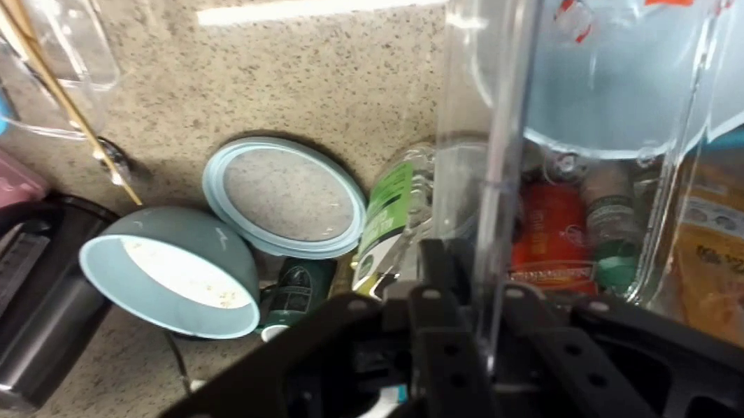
In the real world, how wide is the blue bowl? Answer in centimeters.
~19.5 centimeters
How far away does the blue bowl sit from the point where this was shot? Answer in centimeters.
~53.3 centimeters
